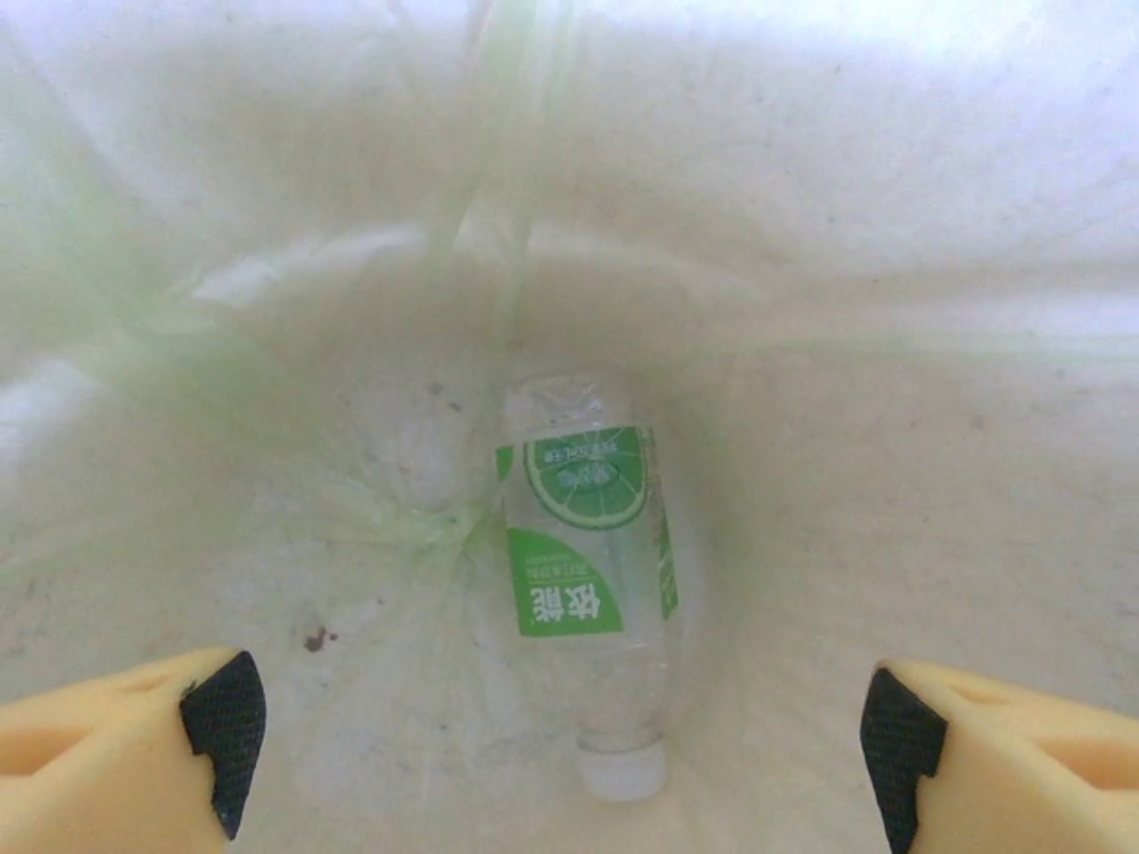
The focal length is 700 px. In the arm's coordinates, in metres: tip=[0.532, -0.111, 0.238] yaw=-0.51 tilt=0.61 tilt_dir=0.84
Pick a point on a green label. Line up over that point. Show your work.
Green label: at (563, 596)
Where the gripper would land: (489, 582)
Gap right in the picture ≈ 0.026 m
Gap up in the picture ≈ -0.003 m
Picture right, in the arm's axes = (cos(yaw), sin(yaw)) = (cos(-0.51), sin(-0.51)) = (0.873, -0.488)
Picture up, in the arm's axes = (-sin(yaw), cos(yaw)) = (0.488, 0.873)
Move = gap right · picture right + gap up · picture up = 0.026 · (0.873, -0.488) + (-0.003) · (0.488, 0.873) = (0.021, -0.015) m
New position = tip + move = (0.532, -0.111) + (0.021, -0.015) = (0.553, -0.126) m
Length of the move = √(0.021² + (-0.015)²) = 0.026 m
Lined up before moving (within 0.02 m)? 0.026 ≥ 0.02, so no
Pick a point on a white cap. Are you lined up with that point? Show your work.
White cap: at (630, 774)
Where the gripper would land: (489, 582)
Gap right in the picture ≈ 0.058 m
Gap up in the picture ≈ -0.077 m
Picture right, in the arm's axes = (cos(yaw), sin(yaw)) = (cos(-0.51), sin(-0.51)) = (0.873, -0.488)
Picture up, in the arm's axes = (-sin(yaw), cos(yaw)) = (0.488, 0.873)
Move = gap right · picture right + gap up · picture up = 0.058 · (0.873, -0.488) + (-0.077) · (0.488, 0.873) = (0.013, -0.096) m
New position = tip + move = (0.532, -0.111) + (0.013, -0.096) = (0.545, -0.207) m
Length of the move = √(0.013² + (-0.096)²) = 0.097 m
Lined up (within 0.02 m)? 0.097 ≥ 0.02, so no
